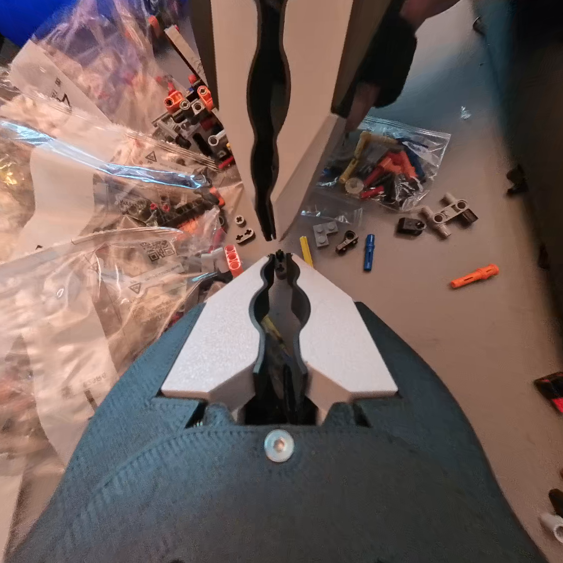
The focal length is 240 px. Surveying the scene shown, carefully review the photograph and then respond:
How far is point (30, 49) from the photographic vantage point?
0.208m

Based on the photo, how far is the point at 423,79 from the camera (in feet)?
0.589

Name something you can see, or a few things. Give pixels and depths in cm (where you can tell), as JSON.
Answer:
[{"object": "yellow axle", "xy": [306, 251]}, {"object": "orange pin", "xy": [475, 275], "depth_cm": 13.8}, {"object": "grey table", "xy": [426, 320], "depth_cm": 14.2}, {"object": "blue pin", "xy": [369, 251], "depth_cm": 15.3}, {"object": "small black pin", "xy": [279, 265]}, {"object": "orange beam", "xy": [233, 257], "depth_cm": 14.9}]

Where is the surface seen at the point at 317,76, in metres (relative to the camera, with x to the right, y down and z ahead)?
(0.013, -0.075, 0.086)

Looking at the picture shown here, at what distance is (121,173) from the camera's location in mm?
166

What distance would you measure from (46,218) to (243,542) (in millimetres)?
224

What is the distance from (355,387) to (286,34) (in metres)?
0.122

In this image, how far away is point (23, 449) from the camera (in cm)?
15.3

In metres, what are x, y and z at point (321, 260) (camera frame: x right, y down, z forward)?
(0.028, -0.014, 0.162)

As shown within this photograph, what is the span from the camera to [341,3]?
75 millimetres

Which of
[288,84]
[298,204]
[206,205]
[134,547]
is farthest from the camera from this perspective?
[206,205]

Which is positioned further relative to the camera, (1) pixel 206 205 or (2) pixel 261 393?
(1) pixel 206 205

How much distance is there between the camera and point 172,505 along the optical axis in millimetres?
41

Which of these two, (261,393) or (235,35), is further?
(261,393)

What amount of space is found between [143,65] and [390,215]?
24.3cm

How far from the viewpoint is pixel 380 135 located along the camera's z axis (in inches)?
6.68

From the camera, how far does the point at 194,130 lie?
201mm

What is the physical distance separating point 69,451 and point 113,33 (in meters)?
0.316
